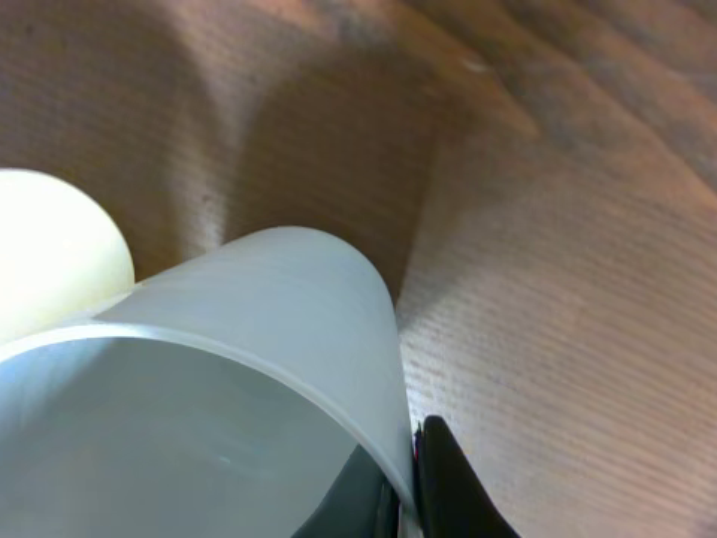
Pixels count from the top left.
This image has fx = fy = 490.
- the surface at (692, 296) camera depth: 140 millimeters
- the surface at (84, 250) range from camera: 143 millimeters
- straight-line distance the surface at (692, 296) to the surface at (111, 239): 177 millimeters
